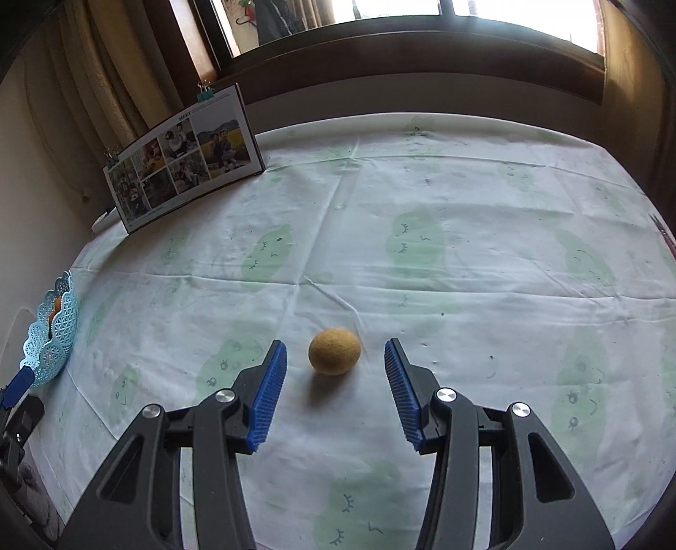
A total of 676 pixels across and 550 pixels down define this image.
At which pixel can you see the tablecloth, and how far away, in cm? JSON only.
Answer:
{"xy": [465, 275], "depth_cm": 15.9}

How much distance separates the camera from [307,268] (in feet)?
0.644

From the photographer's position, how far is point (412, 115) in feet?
1.018

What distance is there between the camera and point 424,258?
17.6 cm

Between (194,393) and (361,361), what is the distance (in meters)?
0.117

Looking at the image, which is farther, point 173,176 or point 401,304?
point 173,176

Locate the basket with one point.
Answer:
(50, 339)

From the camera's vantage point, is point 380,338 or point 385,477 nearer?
point 385,477

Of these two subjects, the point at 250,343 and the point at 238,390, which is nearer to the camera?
the point at 238,390

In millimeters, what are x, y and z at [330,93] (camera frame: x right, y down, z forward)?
(-15, -473, 543)

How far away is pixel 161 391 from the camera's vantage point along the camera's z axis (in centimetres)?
15.2

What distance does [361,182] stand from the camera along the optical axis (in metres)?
0.255

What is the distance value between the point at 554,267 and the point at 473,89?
1.827 ft

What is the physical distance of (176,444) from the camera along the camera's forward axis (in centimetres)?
5.9

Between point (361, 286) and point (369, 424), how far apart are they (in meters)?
0.089

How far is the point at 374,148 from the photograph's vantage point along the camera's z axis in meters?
0.299

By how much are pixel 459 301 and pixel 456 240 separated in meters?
0.055

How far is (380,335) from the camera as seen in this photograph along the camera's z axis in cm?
14.8

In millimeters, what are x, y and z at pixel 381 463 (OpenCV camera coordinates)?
(22, 91, 102)
